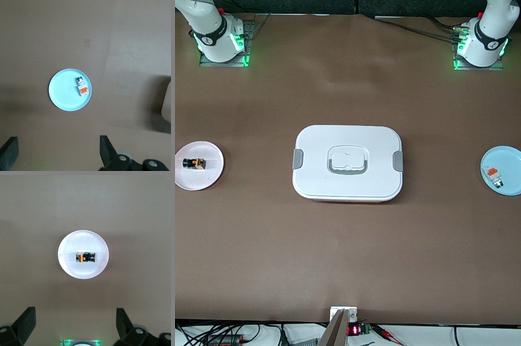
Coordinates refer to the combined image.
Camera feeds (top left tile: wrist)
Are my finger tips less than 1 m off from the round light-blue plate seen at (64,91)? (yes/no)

yes

